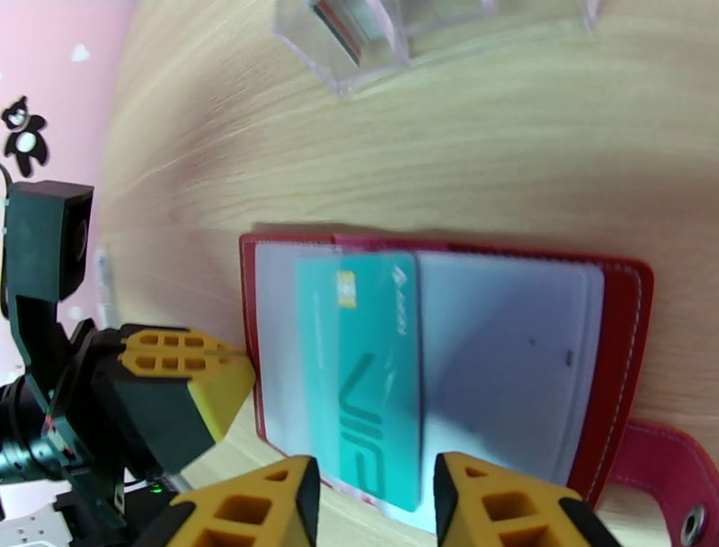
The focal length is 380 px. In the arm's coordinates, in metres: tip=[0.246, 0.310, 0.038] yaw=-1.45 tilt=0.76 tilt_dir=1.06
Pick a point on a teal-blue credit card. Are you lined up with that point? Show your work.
Teal-blue credit card: pixel (360, 379)
Where the gripper would land if lowered straight down: (424, 439)
Offset right in the picture ≈ -0.024 m
Offset up in the picture ≈ 0.015 m
Picture right, in the arm's axes = (cos(yaw), sin(yaw)) = (cos(-1.45), sin(-1.45)) = (0.121, -0.993)
Picture up, in the arm's axes = (-sin(yaw), cos(yaw)) = (0.993, 0.121)
Move = offset right · picture right + offset up · picture up = -0.024 · (0.121, -0.993) + 0.015 · (0.993, 0.121) = (0.012, 0.026) m
New position = tip + move = (0.246, 0.310) + (0.012, 0.026) = (0.258, 0.336) m
Length of the move = √(0.012² + 0.026²) = 0.029 m
Lined up (within 0.02 m)? 0.029 ≥ 0.02, so no
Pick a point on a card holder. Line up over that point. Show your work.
Card holder: pixel (623, 360)
Where the gripper would land if lowered straight down: (424, 439)
Offset right in the picture ≈ 0.055 m
Offset up in the picture ≈ 0.030 m
Picture right, in the arm's axes = (cos(yaw), sin(yaw)) = (cos(-1.45), sin(-1.45)) = (0.121, -0.993)
Picture up, in the arm's axes = (-sin(yaw), cos(yaw)) = (0.993, 0.121)
Move = offset right · picture right + offset up · picture up = 0.055 · (0.121, -0.993) + 0.030 · (0.993, 0.121) = (0.036, -0.051) m
New position = tip + move = (0.246, 0.310) + (0.036, -0.051) = (0.282, 0.259) m
Length of the move = √(0.036² + (-0.051)²) = 0.062 m
Already lined up (within 0.02 m)? 0.062 ≥ 0.02, so no
